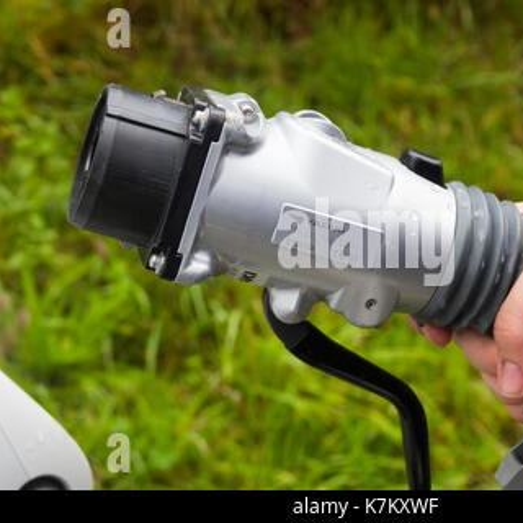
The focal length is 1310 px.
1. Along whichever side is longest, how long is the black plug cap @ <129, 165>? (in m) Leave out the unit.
0.070
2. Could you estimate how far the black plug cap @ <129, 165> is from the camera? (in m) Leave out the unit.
0.627
